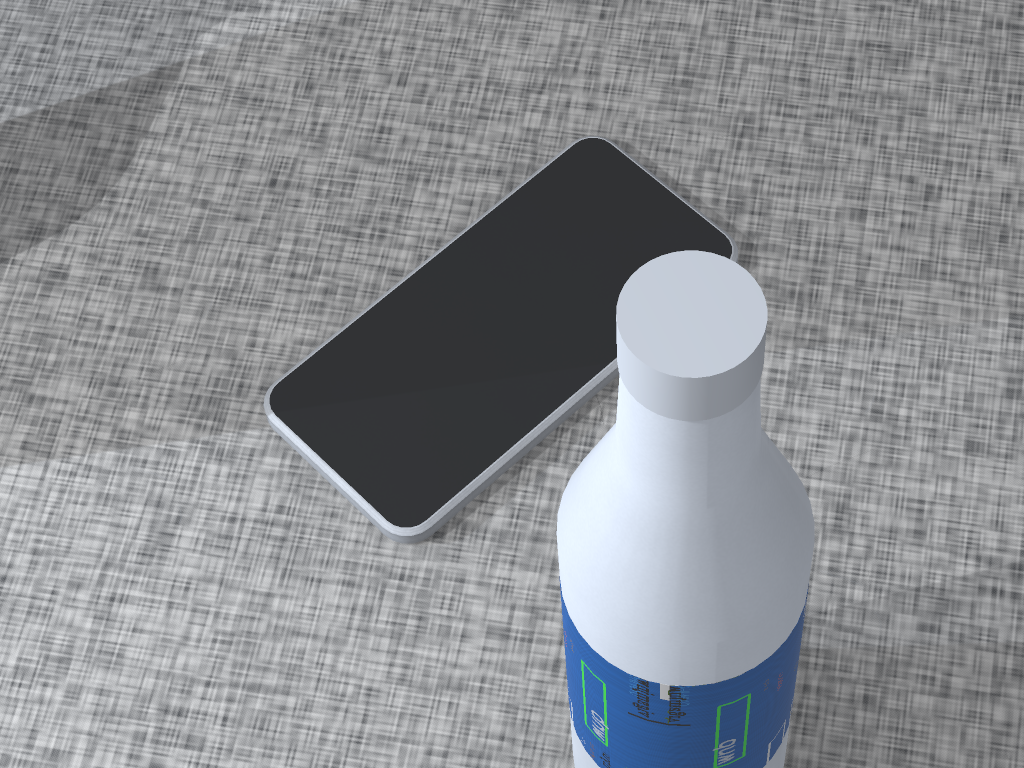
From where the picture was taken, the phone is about 72.1 cm away.
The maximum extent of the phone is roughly 14.8 cm.
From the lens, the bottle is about 50.3 cm away.
